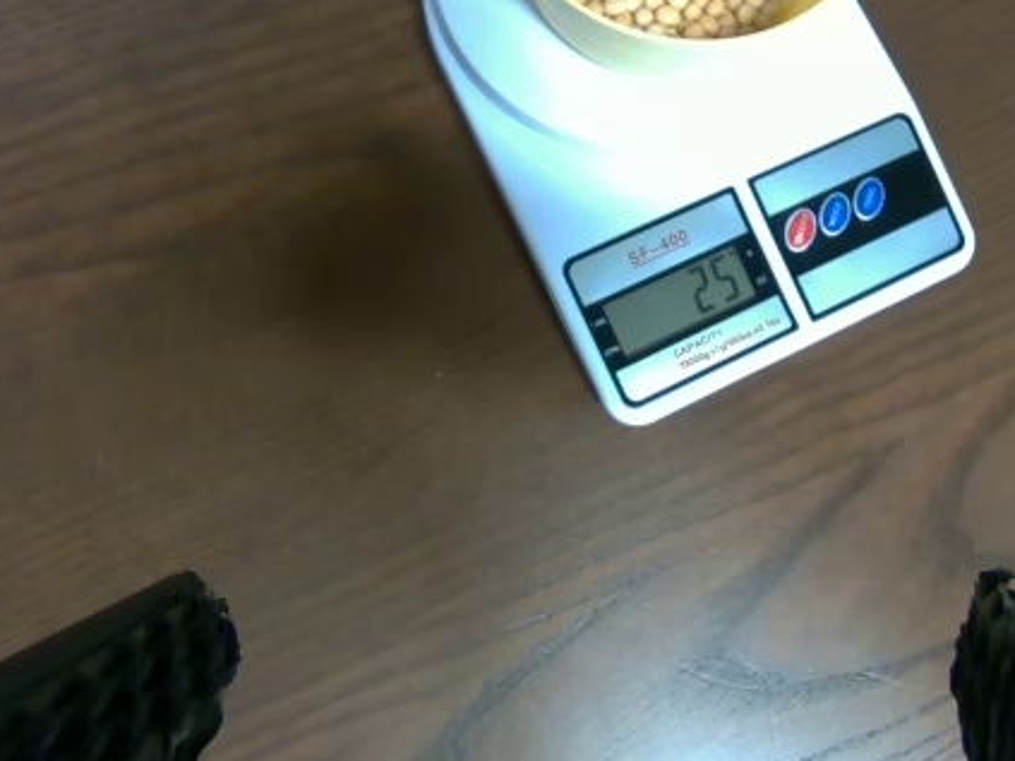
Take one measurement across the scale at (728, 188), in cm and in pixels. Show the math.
True size ≈ 15.1 cm
Opposite edges: (503, 192), (867, 19)
Size in the image = √((867 − 503)² + (192 − 19)²) = 403 px
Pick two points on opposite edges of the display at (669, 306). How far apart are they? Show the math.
True size ≈ 5.0 cm
Opposite edges: (615, 331), (744, 272)
Size in the image = √((744 − 615)² + (331 − 272)²) = 142 px
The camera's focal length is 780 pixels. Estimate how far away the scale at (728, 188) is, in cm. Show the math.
Distance from the camera = focal length × true size / size in the image = 780 × 15.1 / 403 = 29.2 cm
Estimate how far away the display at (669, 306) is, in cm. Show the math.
Distance from the camera = focal length × true size / size in the image = 780 × 5.0 / 142 = 27.5 cm
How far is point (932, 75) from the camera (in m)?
0.314
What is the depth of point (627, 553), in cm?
27.3
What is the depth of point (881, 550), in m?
0.281
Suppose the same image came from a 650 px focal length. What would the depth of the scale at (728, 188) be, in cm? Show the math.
Distance from the camera = focal length × true size / size in the image = 650 × 15.1 / 403 = 24.4 cm
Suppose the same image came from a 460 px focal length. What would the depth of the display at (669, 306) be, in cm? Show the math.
Distance from the camera = focal length × true size / size in the image = 460 × 5.0 / 142 = 16.2 cm
